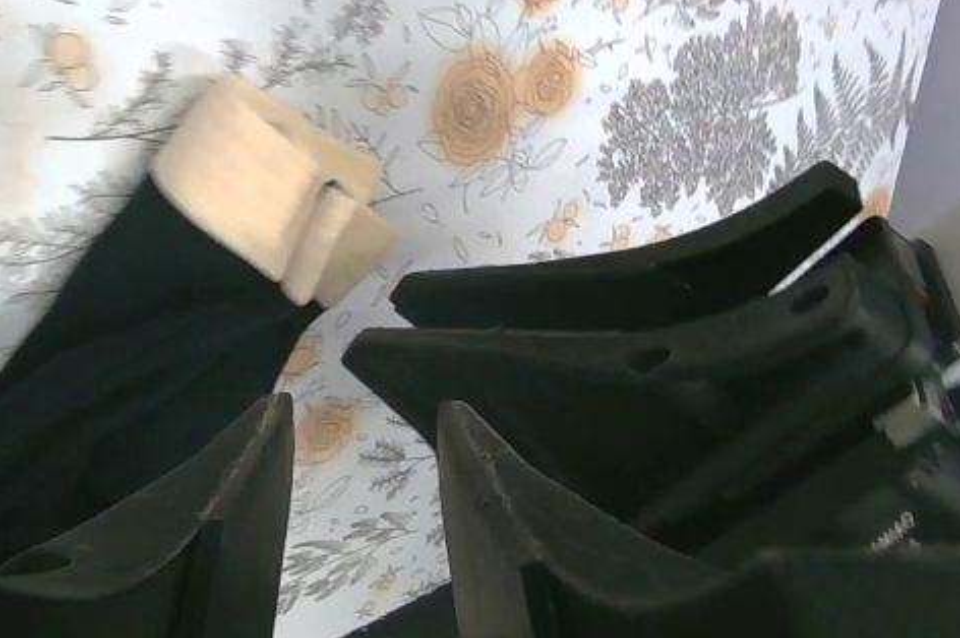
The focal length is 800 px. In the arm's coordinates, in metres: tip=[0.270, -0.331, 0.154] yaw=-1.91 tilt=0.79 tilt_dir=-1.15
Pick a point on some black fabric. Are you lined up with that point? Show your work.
Black fabric: pixel (167, 334)
Going straight down, the gripper lands at: (137, 267)
Offset right in the image ≈ 0.005 m
Offset up in the image ≈ -0.020 m
Image right, in the arm's axes = (cos(yaw), sin(yaw)) = (cos(-1.91), sin(-1.91)) = (-0.333, -0.943)
Image up, in the arm's axes = (-sin(yaw), cos(yaw)) = (0.943, -0.333)
Move = offset right × image right + offset up × image up = 0.005 × (-0.333, -0.943) + (-0.020) × (0.943, -0.333) = (-0.021, 0.002) m
New position = tip + move = (0.270, -0.331) + (-0.021, 0.002) = (0.249, -0.329) m
Distance to move = √((-0.021)² + 0.002²) = 0.021 m
Lined up (within 0.02 m)? 0.021 ≥ 0.02, so no
